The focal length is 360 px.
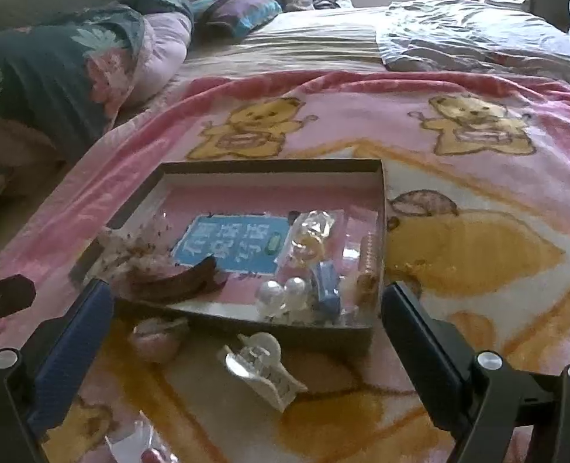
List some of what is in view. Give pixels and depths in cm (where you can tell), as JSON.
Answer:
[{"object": "blue clip", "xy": [327, 293], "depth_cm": 28.2}, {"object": "coil tie", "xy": [367, 251]}]

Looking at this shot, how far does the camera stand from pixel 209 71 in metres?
0.94

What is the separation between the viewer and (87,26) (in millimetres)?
586

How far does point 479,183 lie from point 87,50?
691mm

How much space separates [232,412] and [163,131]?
0.56m

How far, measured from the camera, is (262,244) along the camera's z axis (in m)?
0.38

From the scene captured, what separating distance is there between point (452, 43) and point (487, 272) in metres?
0.76

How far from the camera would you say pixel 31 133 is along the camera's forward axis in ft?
1.68

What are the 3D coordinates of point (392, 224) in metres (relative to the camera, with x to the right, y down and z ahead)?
(0.116, -0.005, 0.375)

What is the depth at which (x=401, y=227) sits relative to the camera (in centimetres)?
37.0

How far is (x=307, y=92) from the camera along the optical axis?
2.173 ft

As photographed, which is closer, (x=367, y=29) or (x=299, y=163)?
(x=299, y=163)

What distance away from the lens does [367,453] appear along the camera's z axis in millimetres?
208

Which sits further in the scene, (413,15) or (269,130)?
(413,15)

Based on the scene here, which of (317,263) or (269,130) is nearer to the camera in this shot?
(317,263)

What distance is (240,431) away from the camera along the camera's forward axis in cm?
23.2

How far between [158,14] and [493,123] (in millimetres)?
1015

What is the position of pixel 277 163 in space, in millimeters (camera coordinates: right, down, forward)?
(-9, -84, 440)
